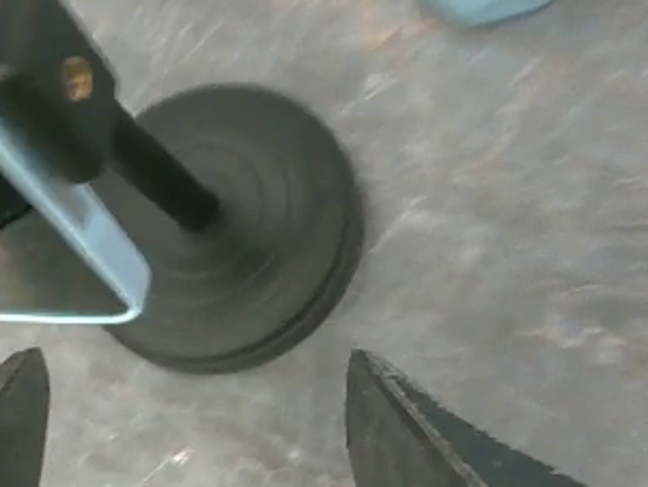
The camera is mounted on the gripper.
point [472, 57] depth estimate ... 0.340 m.
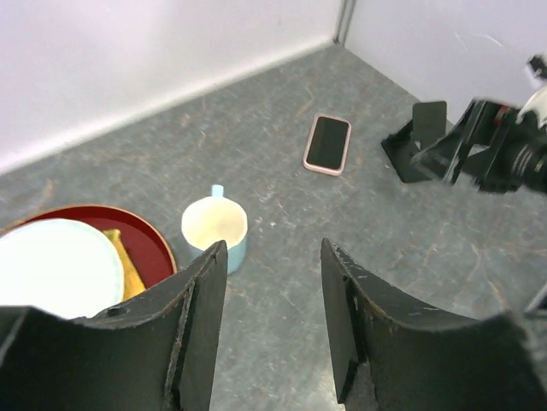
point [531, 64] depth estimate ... 0.356 m.
